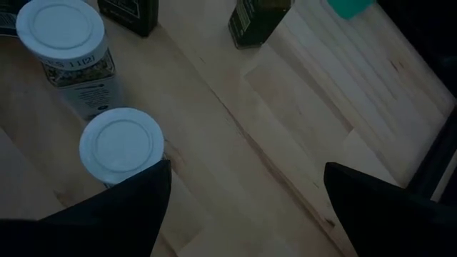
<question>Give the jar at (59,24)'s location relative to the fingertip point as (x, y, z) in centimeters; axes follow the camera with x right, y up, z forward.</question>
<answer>(-11.2, 8.1, 2.8)</answer>
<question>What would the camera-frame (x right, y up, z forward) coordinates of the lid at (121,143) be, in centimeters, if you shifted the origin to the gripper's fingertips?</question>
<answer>(-7.2, 1.1, 2.2)</answer>
